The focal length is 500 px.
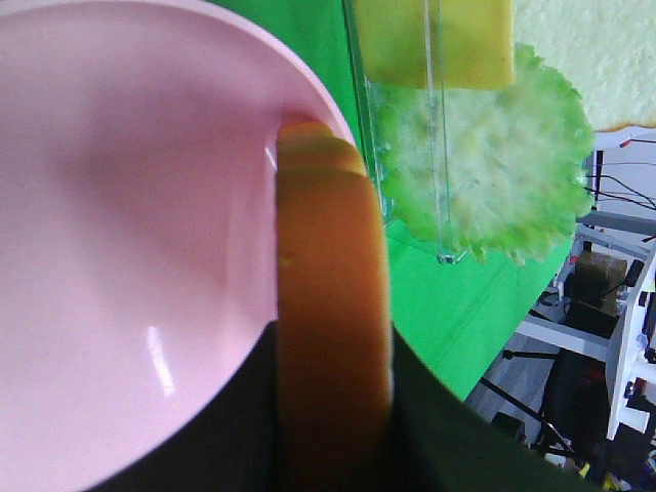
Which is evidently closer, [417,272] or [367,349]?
[367,349]

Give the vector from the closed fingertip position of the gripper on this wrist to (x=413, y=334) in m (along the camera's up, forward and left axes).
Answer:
(-0.047, 0.238, -0.062)

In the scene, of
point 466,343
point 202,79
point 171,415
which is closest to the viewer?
point 202,79

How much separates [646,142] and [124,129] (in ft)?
9.688

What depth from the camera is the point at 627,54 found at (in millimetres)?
270

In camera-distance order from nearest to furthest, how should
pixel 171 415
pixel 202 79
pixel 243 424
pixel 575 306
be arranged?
pixel 243 424 → pixel 202 79 → pixel 171 415 → pixel 575 306

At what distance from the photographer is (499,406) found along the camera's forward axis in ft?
8.509

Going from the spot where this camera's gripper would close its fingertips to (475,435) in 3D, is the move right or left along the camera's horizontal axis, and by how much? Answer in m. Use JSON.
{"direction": "right", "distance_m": 0.021}

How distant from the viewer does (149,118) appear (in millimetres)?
156

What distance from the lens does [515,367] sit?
3.080 m

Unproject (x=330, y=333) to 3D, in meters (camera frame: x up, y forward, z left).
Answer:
(-0.017, 0.079, -0.001)

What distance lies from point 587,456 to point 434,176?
237.4 cm

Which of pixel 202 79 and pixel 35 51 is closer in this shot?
pixel 35 51

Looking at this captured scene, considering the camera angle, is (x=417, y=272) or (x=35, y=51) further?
(x=417, y=272)

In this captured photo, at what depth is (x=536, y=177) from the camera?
0.210 meters

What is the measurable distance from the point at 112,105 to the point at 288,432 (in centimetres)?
11.2

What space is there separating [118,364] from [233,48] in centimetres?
11.1

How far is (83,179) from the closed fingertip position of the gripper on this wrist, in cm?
9.0

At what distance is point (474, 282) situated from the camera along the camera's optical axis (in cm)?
42.7

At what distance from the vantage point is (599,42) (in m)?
0.273

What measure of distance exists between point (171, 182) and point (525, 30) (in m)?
0.224

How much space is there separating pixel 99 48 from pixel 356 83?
0.139 m

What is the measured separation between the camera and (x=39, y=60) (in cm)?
12.7

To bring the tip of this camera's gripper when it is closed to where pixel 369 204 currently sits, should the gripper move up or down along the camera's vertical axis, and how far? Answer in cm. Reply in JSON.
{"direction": "up", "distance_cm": 3.5}

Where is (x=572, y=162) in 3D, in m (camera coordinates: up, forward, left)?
(0.024, 0.197, -0.095)

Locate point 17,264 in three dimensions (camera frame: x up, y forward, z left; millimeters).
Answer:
(-12, 142, 86)

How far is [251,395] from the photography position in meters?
0.084
